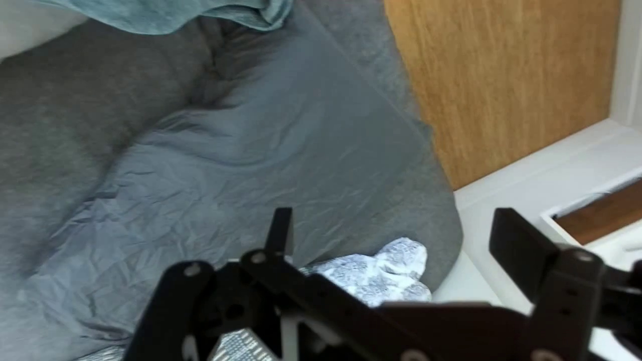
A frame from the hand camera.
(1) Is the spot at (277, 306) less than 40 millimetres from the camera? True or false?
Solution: False.
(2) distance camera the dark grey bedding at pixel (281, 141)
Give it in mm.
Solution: 551
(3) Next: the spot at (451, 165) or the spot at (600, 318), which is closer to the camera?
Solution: spot at (600, 318)
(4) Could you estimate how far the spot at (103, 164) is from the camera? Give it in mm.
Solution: 648
